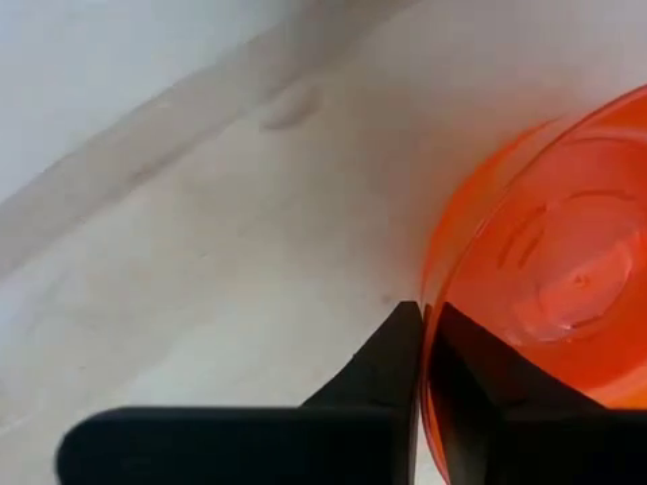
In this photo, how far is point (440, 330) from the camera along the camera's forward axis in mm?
82

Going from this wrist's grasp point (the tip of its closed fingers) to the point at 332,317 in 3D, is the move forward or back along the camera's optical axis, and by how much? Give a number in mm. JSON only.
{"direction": "forward", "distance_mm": 27}

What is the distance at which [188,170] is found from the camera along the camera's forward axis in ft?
0.39

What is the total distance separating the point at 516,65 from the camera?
4.41 inches

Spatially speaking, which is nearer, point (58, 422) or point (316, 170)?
point (316, 170)

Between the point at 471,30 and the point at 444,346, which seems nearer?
the point at 444,346

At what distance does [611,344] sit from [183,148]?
0.473 feet

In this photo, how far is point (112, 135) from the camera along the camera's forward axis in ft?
0.38

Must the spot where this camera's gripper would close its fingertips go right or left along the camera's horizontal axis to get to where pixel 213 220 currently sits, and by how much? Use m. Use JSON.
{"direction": "left", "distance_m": 0.052}

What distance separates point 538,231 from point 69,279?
0.14 metres

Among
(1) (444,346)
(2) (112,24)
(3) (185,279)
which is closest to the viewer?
(1) (444,346)

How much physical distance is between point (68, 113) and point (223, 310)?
0.06 metres

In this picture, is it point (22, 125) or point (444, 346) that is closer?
point (444, 346)

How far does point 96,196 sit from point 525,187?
0.382 ft

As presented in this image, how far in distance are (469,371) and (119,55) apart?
10.6cm

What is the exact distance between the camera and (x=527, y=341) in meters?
0.14

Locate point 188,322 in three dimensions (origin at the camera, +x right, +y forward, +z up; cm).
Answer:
(-3.9, 13.3, -2.4)

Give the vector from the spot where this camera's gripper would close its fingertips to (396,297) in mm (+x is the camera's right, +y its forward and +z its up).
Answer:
(1, 26, 3)

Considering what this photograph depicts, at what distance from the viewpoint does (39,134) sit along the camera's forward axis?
11.5 cm

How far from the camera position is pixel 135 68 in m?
0.11

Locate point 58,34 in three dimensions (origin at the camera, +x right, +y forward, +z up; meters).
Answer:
(-0.061, 0.109, 0.049)

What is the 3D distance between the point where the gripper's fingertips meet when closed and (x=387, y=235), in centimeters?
3.0

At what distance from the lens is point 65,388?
0.456 feet

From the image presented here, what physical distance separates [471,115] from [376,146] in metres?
0.03

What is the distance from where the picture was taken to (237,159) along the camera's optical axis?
4.67 inches

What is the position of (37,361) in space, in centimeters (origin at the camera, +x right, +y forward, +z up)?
(-8.3, 13.6, -3.5)

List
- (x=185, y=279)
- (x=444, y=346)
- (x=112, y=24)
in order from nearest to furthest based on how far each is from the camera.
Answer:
(x=444, y=346) < (x=112, y=24) < (x=185, y=279)
